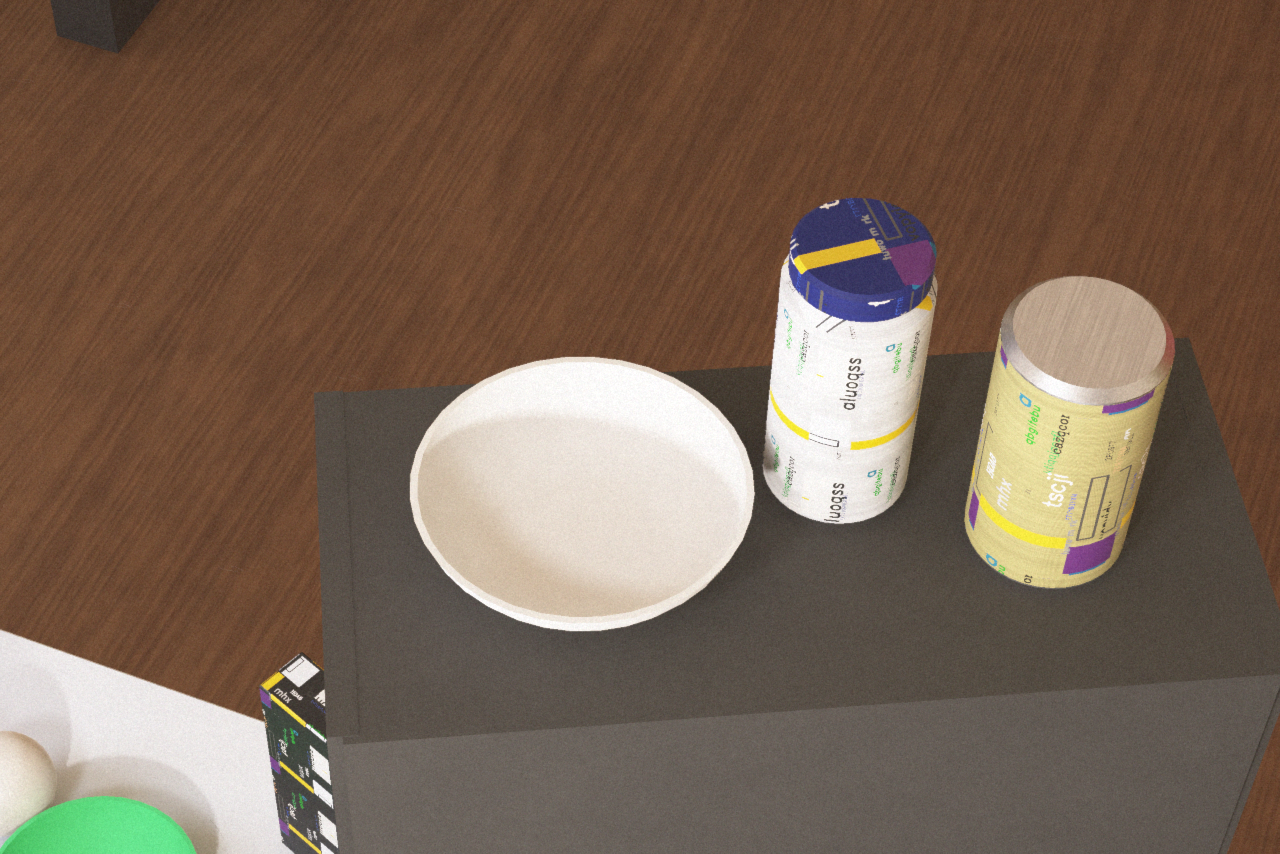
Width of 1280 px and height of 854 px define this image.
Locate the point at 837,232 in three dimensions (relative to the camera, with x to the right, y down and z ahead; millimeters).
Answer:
(75, -74, 995)

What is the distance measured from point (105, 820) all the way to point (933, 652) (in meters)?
0.787

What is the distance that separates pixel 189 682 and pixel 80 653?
0.116m

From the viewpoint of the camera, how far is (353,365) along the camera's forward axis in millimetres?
2830

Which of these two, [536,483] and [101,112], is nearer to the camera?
[536,483]

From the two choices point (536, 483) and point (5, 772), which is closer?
point (536, 483)

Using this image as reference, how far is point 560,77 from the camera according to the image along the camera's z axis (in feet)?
10.308

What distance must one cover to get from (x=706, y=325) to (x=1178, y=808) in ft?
5.922

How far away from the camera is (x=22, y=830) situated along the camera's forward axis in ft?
5.369

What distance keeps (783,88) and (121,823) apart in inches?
66.86

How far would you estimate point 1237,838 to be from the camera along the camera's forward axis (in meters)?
2.469

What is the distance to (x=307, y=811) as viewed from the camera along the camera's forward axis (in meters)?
1.608

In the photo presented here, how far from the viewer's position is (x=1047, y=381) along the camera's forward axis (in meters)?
0.972

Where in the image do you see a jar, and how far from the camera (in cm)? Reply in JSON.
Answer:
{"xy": [849, 359], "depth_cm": 99.6}

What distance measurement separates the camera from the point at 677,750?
40.54 inches

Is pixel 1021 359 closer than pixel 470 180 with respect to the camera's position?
Yes

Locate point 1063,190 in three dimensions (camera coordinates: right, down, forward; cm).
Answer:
(49.4, -27.6, 303.8)

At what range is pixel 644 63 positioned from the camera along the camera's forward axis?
316.2 cm

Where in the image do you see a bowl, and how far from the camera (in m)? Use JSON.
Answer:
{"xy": [581, 492], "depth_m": 1.081}
